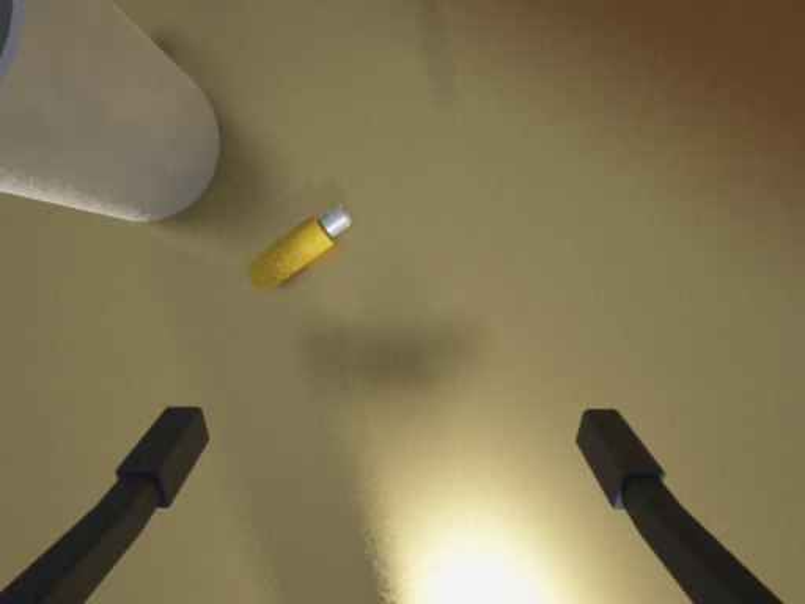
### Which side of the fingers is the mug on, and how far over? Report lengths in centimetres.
left by 9.1 centimetres

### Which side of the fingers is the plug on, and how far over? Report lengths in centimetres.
left by 4.6 centimetres

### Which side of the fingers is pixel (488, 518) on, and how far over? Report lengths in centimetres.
right by 4.9 centimetres

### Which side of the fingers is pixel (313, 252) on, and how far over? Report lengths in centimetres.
left by 3.9 centimetres

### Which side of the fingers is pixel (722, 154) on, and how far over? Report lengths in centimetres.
right by 16.7 centimetres

